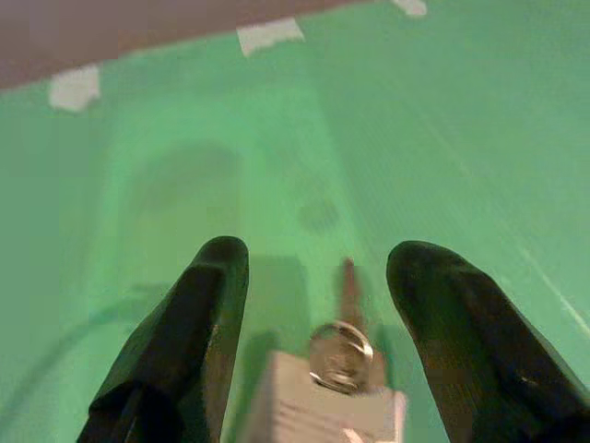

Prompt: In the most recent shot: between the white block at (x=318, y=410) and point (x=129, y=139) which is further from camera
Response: point (x=129, y=139)

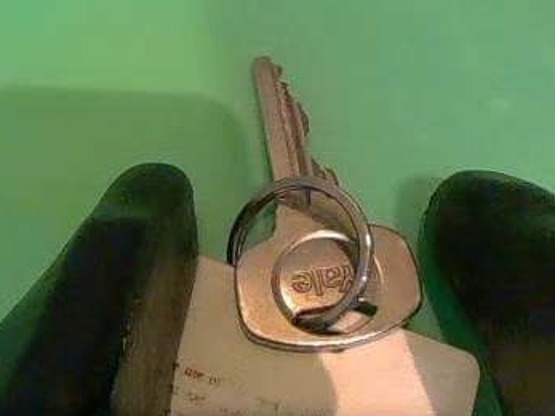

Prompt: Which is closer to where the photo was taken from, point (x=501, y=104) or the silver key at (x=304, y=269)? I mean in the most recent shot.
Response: the silver key at (x=304, y=269)

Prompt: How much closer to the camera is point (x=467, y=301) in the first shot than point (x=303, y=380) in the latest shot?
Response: 22 mm

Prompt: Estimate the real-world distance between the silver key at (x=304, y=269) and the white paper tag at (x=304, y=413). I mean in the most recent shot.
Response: approximately 20 mm

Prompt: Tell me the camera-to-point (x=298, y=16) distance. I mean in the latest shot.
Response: approximately 124 mm

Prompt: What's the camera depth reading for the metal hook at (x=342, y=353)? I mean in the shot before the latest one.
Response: approximately 137 mm

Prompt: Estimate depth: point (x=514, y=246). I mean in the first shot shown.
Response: approximately 162 mm

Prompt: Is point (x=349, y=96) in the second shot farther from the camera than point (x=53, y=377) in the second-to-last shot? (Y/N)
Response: N

